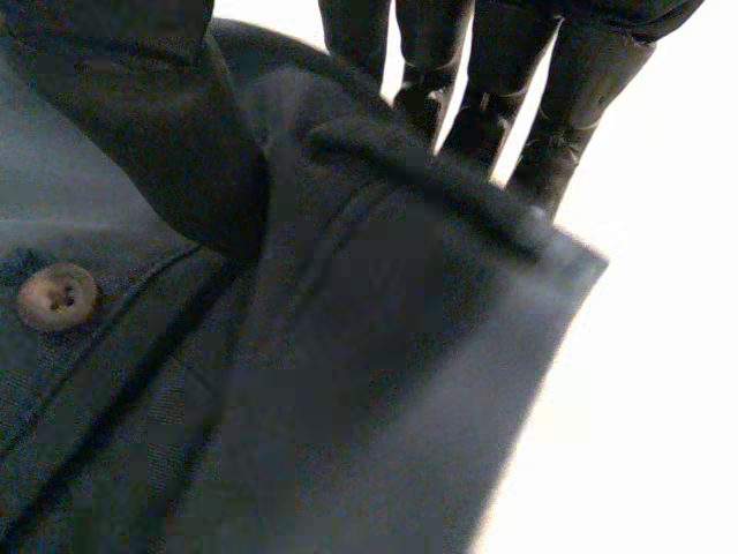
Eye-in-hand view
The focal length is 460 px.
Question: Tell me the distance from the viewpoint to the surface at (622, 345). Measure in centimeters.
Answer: about 46.7 cm

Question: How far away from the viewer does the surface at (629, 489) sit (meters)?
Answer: about 0.429 m

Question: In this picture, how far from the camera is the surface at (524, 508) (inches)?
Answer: about 17.3 in

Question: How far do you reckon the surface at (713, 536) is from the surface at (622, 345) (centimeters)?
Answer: about 17.9 cm

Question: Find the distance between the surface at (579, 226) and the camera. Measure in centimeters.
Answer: about 50.8 cm

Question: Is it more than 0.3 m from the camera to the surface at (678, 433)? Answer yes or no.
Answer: yes

